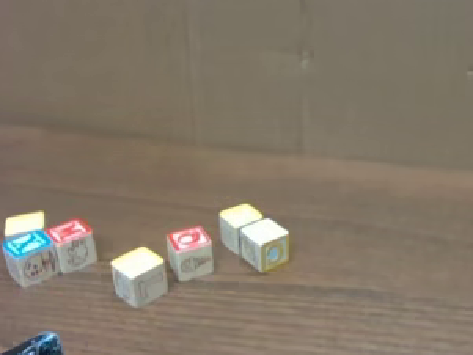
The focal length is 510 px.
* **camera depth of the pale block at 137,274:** 37.7 cm
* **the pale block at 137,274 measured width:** 4.4 cm
